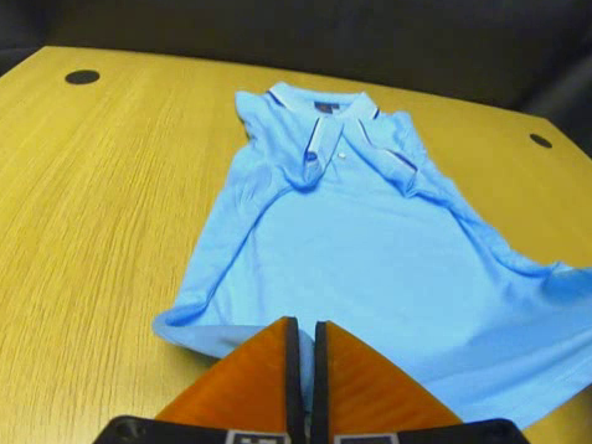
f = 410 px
Guess how far the light blue polo shirt located at column 376, row 257 is from the lens. The light blue polo shirt located at column 376, row 257 has a depth from the camera of 33.1 centimeters.
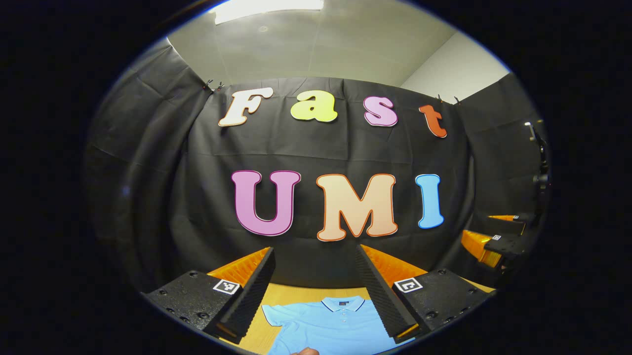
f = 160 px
Guess how far pixel column 413, row 86 is from the lens. Pixel column 413, row 86 has a depth from the camera of 146.5 centimeters.
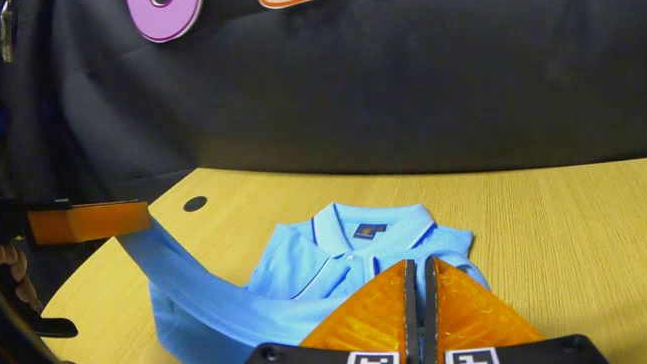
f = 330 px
Guess how far the table located at column 629, row 274 is from the lens. The table located at column 629, row 274 has a depth from the camera of 20.8 centimeters.
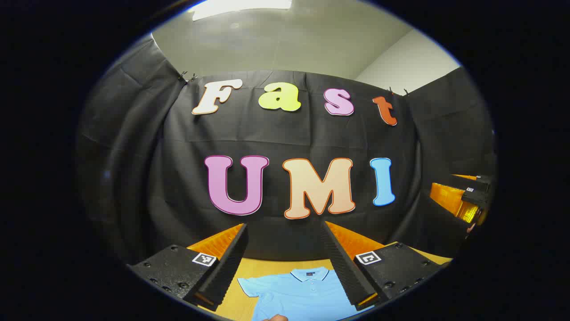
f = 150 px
Guess how far the black cloth wall located at column 285, row 134 is from the lens. The black cloth wall located at column 285, row 134 has a depth from the camera of 66.6 centimeters.
